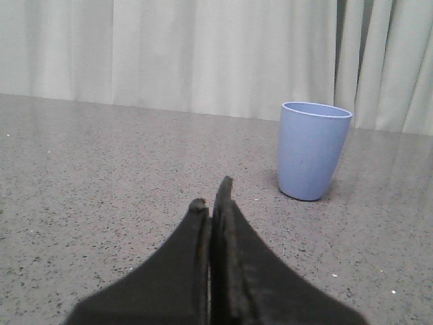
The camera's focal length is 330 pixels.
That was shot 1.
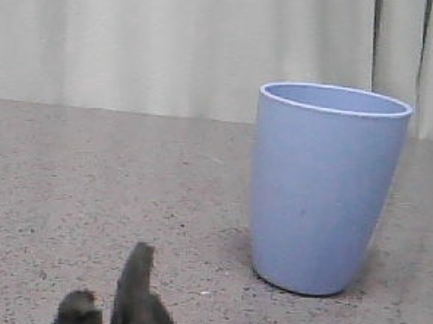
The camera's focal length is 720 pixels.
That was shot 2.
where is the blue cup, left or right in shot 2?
Right.
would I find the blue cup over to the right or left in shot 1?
Right.
